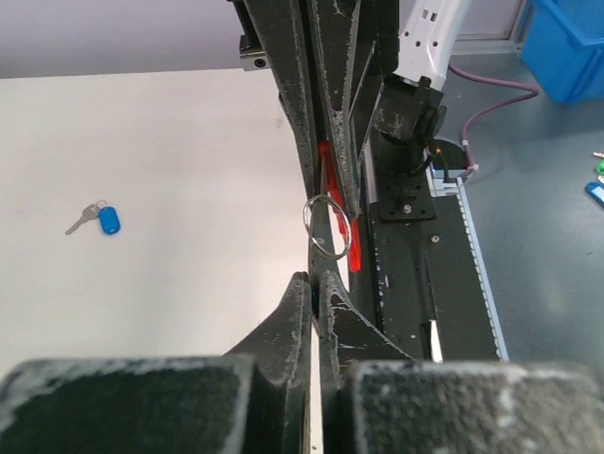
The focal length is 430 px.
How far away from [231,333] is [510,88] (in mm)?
576

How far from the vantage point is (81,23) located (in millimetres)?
761

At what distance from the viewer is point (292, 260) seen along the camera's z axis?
0.534 metres

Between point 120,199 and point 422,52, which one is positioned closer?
point 422,52

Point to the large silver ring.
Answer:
(327, 229)

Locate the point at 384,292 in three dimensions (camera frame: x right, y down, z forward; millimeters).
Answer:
(97, 76, 493)

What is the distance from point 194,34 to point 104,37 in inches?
6.34

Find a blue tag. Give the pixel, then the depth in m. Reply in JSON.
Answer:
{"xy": [105, 218], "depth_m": 0.581}

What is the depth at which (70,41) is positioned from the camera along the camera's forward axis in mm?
786

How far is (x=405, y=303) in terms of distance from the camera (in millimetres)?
483

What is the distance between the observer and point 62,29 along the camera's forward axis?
76.8 cm

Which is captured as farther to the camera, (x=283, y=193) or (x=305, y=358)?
(x=283, y=193)

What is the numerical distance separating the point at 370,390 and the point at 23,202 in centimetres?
70.5

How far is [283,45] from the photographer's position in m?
0.157

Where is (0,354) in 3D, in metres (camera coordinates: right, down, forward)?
(-0.336, 0.142, 0.490)

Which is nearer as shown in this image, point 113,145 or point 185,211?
point 185,211

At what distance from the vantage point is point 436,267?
1.655 feet

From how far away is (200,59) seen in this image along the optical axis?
81.7 centimetres

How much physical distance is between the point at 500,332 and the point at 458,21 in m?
0.335
